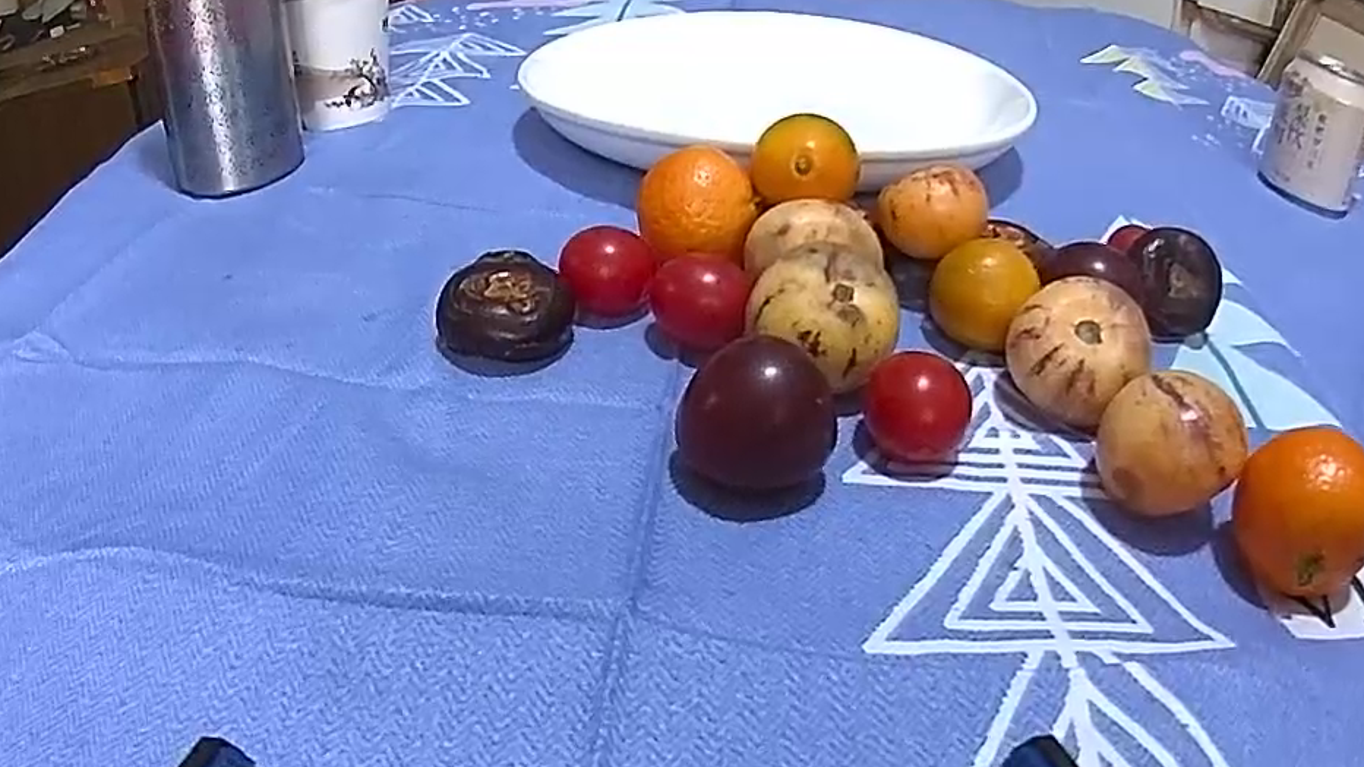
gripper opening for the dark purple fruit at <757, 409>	1.5 inches
